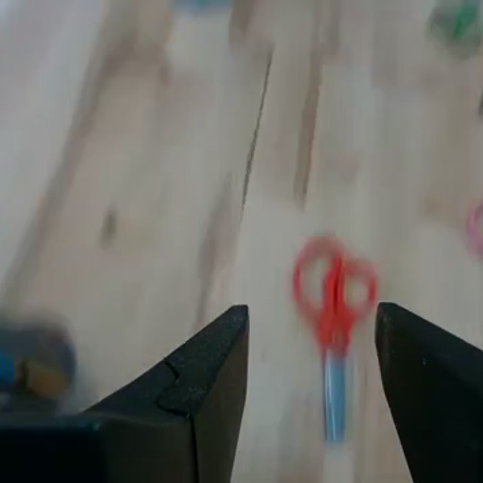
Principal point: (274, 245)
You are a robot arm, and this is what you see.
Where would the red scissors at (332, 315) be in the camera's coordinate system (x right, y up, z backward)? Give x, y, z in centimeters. (3.6, -4.5, -27.6)
